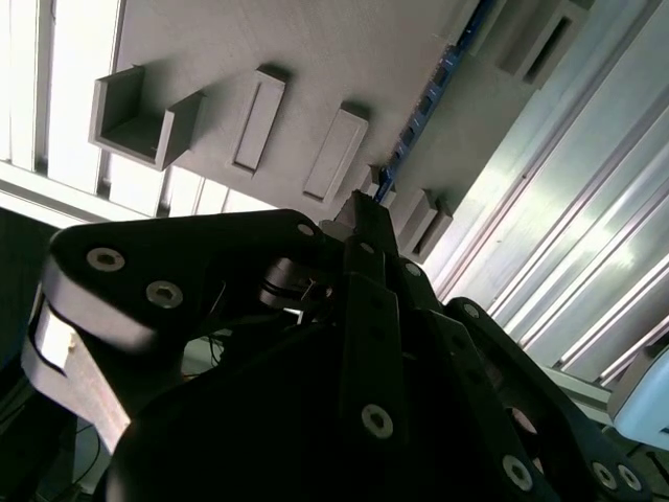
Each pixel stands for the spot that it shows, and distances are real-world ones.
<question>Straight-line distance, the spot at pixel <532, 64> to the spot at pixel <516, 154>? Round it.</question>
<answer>6 cm</answer>
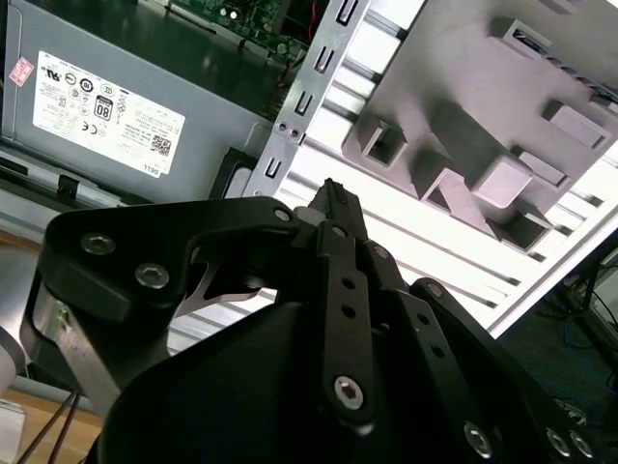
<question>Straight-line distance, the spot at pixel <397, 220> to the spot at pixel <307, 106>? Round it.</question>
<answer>25 cm</answer>
